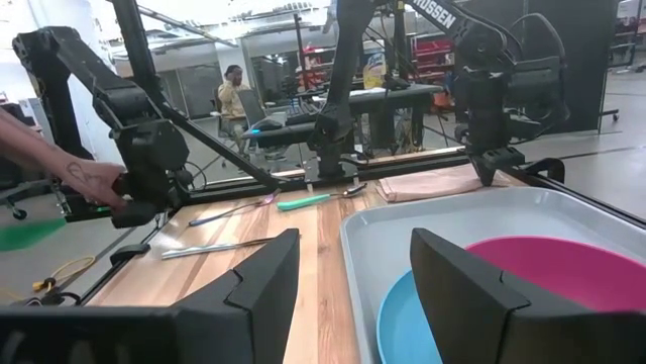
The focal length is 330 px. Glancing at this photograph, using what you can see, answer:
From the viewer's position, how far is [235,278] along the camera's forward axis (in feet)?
0.228

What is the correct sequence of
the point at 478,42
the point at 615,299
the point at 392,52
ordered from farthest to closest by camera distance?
the point at 392,52 → the point at 478,42 → the point at 615,299

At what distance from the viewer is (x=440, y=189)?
0.631m

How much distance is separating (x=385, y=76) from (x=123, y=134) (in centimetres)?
119.3

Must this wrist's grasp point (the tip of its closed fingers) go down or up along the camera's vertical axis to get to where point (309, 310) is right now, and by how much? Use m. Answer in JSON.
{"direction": "down", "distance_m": 0.125}

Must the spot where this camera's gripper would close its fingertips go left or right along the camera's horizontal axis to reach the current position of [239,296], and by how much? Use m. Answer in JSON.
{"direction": "left", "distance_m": 0.026}

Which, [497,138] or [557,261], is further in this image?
[497,138]

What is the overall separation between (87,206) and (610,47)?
416.8 centimetres

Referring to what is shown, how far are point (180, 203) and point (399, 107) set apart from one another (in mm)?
948

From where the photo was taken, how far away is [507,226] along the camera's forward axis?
1.540 ft

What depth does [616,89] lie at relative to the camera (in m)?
4.384

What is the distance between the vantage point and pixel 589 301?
31.3cm

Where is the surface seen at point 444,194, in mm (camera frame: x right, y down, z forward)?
(231, 21, 623)

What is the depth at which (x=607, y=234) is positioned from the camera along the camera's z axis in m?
0.416

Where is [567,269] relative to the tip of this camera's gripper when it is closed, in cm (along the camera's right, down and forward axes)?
(24.1, 7.0, 22.4)

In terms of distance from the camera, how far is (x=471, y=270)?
0.244ft

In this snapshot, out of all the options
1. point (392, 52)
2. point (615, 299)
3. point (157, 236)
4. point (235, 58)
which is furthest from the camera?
point (235, 58)

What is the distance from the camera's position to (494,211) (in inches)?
20.45

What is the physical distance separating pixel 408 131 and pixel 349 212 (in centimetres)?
93.8

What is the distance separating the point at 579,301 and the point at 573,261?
3.9 cm

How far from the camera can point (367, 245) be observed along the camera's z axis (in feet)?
1.601

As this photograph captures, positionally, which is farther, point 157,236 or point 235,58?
point 235,58

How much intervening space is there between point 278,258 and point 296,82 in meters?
4.396

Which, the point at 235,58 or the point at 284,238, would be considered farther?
the point at 235,58

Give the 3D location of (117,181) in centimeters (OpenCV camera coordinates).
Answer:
(-31.5, -0.3, 49.7)

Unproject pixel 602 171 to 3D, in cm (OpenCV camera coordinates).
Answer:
(209.1, -9.0, 243.2)

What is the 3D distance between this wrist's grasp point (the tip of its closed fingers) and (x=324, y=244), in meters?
0.413
